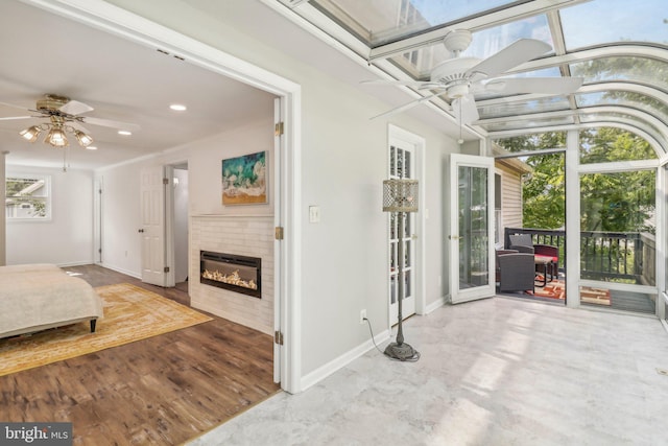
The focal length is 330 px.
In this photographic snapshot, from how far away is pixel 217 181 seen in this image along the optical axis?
4.46 meters

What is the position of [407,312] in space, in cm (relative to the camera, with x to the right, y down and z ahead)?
(89, 109, 404)

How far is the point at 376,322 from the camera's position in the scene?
3.28m

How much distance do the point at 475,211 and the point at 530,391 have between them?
2.95m

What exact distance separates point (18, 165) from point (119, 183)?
7.37 ft

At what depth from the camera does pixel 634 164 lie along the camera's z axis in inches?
162

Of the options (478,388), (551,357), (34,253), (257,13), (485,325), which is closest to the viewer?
(257,13)

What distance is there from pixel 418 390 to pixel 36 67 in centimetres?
371

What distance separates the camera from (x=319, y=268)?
2.60 metres

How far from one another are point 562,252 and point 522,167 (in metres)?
2.21

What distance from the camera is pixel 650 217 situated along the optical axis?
4.04m

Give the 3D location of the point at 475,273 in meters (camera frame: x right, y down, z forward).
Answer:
(2.09, 0.74, 4.91)

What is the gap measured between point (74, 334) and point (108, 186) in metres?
5.18

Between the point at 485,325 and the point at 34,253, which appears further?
the point at 34,253

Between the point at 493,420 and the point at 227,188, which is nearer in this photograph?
the point at 493,420

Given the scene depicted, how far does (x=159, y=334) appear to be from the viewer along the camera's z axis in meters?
3.60

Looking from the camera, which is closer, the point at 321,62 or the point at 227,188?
the point at 321,62

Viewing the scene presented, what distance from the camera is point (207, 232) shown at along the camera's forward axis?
440 centimetres

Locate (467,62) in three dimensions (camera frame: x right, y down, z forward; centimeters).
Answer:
(72, -87, 180)

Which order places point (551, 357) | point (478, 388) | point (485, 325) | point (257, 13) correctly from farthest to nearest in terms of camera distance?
point (485, 325) > point (551, 357) > point (478, 388) > point (257, 13)

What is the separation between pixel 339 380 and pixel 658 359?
110 inches

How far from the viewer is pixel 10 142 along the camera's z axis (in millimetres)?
5129

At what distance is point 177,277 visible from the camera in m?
6.18
